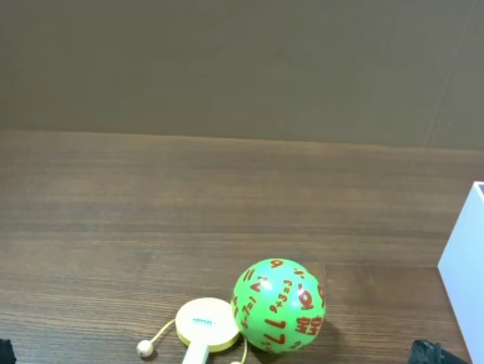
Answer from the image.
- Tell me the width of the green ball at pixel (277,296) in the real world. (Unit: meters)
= 0.06
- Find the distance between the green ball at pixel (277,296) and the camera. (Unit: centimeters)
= 26
